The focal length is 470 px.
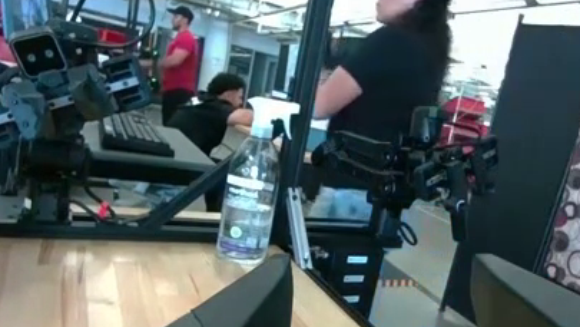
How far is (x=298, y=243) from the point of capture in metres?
0.79

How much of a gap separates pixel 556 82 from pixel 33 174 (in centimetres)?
242.0

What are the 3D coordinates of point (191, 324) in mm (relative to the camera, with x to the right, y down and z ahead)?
(-15, 25, 71)

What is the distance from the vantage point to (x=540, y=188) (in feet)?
7.65

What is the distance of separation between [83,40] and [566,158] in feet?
7.60

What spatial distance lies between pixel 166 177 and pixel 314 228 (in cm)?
40.1

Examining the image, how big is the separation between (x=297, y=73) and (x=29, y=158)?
1.331 ft

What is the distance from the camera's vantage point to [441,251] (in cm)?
370.7

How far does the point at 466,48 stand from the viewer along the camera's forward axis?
4939 mm

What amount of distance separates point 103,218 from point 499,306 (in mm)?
754

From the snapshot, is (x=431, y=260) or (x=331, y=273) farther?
(x=431, y=260)

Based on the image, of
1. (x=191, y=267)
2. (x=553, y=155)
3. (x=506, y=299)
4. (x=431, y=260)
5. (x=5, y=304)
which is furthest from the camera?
(x=431, y=260)

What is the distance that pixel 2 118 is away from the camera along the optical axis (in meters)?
0.53

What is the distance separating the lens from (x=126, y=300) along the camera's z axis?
54.5cm

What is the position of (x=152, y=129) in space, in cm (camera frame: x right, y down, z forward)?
(-37.1, -9.0, 132.5)

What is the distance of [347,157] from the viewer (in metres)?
0.95

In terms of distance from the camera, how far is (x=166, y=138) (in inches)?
51.09

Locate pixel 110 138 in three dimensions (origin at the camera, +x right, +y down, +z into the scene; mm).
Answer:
(-398, -54, 1099)

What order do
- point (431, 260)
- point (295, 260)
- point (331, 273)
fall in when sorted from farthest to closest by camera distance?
1. point (431, 260)
2. point (331, 273)
3. point (295, 260)

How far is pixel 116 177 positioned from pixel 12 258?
48.1 centimetres

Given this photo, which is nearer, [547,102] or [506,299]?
[506,299]

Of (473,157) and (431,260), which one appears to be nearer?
(473,157)

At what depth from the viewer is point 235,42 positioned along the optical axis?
202.26 inches
